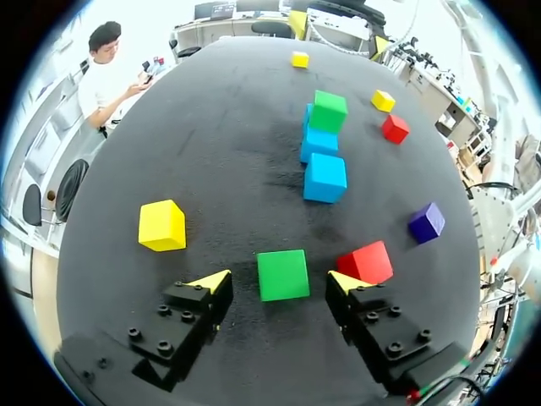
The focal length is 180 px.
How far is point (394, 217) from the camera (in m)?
0.163
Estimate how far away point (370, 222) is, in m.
0.157
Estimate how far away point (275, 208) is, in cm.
15.4
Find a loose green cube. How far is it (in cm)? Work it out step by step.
Pixel: (283, 275)
Edges: (257, 277), (308, 272)
Apparent span = √((308 − 257)² + (277 − 272)²) = 51 px
Actual span ≈ 3.0 cm
Distance from the camera = focal length × actual span / apparent span = 180 × 3.0 / 51 = 10.6 cm
